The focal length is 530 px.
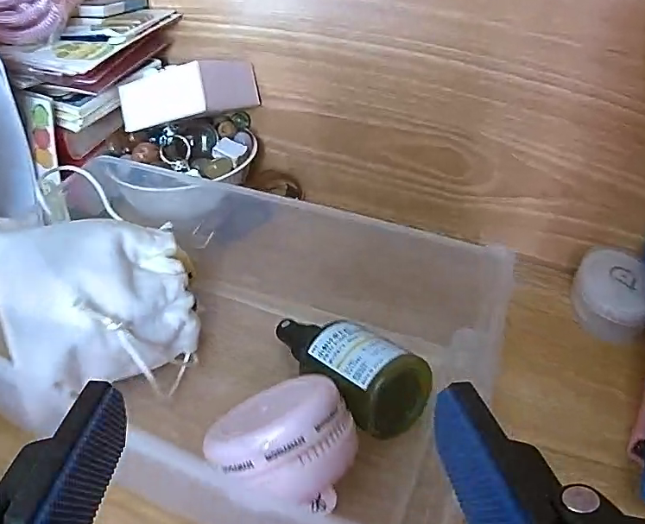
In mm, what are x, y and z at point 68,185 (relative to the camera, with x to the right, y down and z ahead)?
(-152, -47, 294)

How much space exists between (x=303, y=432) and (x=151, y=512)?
0.095 meters

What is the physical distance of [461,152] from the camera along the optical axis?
13.87 inches

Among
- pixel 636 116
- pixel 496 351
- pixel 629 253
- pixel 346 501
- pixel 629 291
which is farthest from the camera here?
pixel 629 253

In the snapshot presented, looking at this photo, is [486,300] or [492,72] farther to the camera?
[492,72]

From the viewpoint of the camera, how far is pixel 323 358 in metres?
0.240

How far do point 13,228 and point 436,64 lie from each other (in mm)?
273

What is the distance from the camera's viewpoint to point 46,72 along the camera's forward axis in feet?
0.968

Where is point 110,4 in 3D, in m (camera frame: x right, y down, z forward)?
(-0.148, -0.185, 0.327)

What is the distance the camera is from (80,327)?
9.47 inches

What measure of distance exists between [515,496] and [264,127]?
0.359m

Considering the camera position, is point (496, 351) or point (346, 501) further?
point (346, 501)

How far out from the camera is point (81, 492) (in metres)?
0.080

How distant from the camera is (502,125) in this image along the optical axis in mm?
330

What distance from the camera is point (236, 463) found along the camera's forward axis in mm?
191

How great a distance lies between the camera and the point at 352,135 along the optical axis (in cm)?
37.5

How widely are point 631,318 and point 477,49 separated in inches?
7.77

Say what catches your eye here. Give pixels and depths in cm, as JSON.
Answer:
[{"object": "pink round jar", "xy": [281, 445], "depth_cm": 18.7}]
